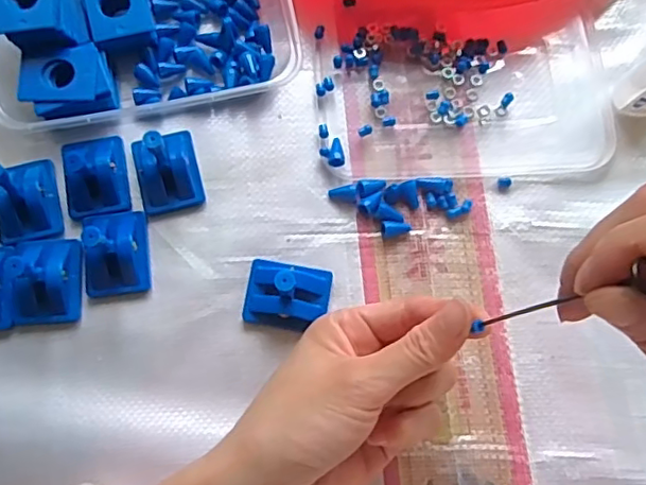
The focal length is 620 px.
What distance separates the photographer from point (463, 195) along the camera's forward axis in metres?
0.353

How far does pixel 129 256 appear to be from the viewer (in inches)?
12.68

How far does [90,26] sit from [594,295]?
303 millimetres

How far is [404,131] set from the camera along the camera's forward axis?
0.362m

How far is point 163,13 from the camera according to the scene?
37.2 centimetres

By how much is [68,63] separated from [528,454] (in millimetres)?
321

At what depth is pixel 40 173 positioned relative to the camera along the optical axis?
1.104 feet

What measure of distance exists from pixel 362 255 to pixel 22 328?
0.186 metres

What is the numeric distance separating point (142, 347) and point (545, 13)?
12.15 inches

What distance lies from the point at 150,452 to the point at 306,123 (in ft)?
0.650

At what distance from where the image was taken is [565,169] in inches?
14.13

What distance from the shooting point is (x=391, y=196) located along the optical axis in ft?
1.151

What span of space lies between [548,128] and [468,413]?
0.169 meters

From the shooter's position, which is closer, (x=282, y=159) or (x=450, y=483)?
(x=450, y=483)

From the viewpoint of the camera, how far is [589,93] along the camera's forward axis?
14.52 inches

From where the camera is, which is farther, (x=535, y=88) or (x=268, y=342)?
(x=535, y=88)

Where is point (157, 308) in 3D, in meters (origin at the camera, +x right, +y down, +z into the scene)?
(-0.089, 0.035, 0.330)

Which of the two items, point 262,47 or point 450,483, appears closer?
point 450,483

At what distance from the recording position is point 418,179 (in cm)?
35.1

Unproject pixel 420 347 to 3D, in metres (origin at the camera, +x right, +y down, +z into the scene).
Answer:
(0.041, 0.044, 0.260)

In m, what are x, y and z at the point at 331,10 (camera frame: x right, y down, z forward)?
(0.005, -0.142, 0.380)
